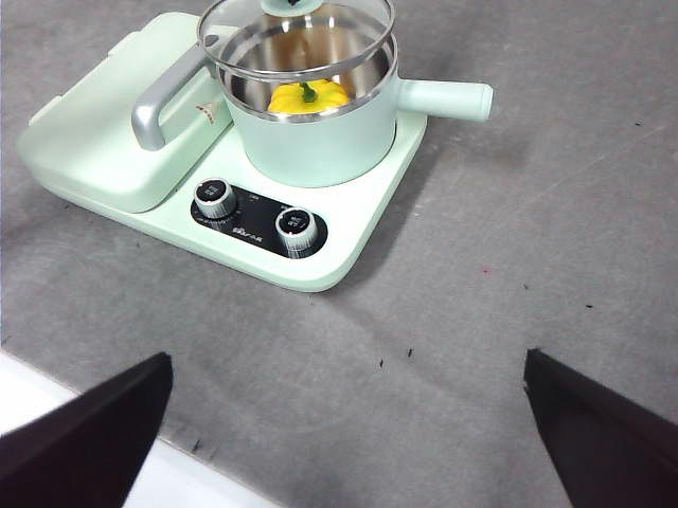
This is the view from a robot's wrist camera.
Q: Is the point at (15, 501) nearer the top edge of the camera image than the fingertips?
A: no
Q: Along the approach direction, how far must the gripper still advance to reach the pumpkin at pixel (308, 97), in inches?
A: approx. 12.6 in
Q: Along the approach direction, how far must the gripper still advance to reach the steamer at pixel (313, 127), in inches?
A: approx. 11.5 in
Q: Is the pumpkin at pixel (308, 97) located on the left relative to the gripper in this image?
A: yes
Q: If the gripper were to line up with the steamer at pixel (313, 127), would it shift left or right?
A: left
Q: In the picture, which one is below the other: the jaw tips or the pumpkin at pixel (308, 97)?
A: the jaw tips
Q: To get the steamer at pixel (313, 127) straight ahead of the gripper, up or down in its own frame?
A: up
